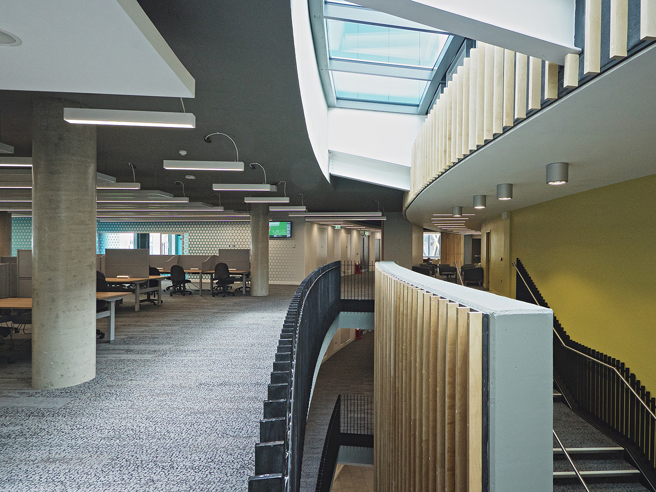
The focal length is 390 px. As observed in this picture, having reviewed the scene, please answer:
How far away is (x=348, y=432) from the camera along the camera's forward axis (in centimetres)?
1128

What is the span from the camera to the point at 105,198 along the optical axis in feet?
37.1

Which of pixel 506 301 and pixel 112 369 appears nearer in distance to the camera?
pixel 506 301

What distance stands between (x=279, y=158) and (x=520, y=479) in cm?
599

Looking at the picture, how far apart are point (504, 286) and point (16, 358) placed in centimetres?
1051

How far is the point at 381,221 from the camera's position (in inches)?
745

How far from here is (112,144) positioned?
20.6 ft

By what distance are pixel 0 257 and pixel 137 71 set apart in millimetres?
8847

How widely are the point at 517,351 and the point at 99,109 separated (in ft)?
12.4

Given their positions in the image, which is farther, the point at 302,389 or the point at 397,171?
the point at 397,171

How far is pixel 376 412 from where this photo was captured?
5.92 metres

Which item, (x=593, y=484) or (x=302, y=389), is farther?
(x=593, y=484)

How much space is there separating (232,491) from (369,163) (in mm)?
7884

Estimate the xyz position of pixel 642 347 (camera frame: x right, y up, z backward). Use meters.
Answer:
(4.47, -1.44, -5.33)

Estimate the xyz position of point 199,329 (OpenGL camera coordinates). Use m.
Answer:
(-2.31, -1.52, -7.28)

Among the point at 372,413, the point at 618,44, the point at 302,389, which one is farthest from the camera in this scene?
the point at 372,413

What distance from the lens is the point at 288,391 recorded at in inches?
75.1

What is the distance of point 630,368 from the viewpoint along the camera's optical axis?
5.59m

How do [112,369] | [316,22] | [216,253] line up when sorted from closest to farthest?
[112,369] < [316,22] < [216,253]

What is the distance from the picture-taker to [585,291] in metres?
6.74

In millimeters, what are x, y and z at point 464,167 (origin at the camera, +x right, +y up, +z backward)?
(1736, 989, -4885)

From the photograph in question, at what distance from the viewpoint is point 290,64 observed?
3340 mm

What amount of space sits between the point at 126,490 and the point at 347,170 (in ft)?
25.3
